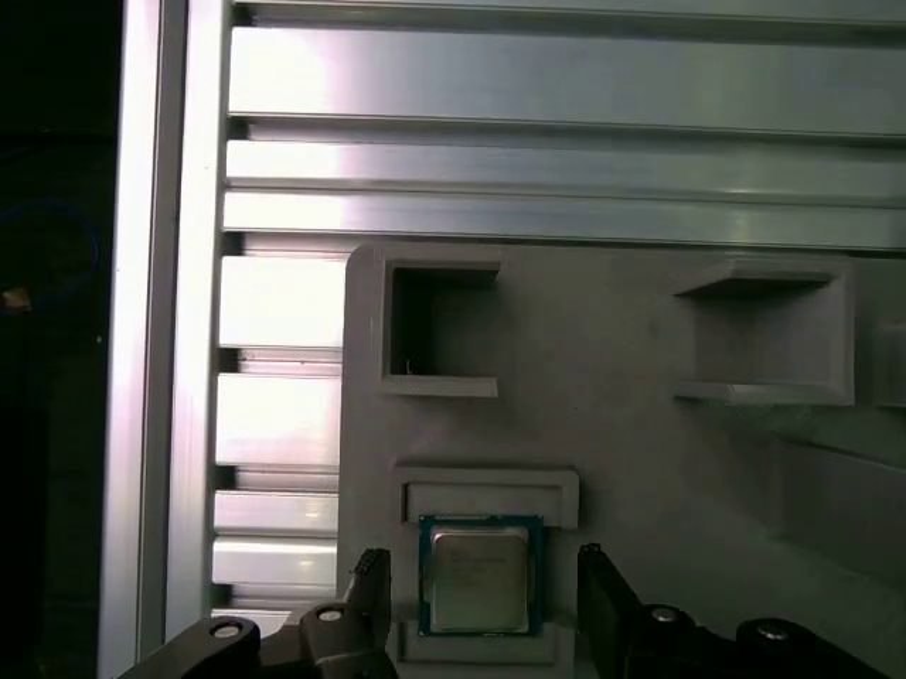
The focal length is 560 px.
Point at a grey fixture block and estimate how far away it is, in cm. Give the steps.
Location: (442, 491)
Endpoints: (399, 494), (578, 499)
Apparent span = sqrt((578 - 399)^2 + (499 - 494)^2) = 179 px
Actual span: about 5.5 cm
Distance = focal length * actual span / apparent span = 560 * 5.5 / 179 = 17.2 cm
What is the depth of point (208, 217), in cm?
19.0
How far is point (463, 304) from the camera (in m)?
0.18
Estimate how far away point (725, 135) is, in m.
0.19
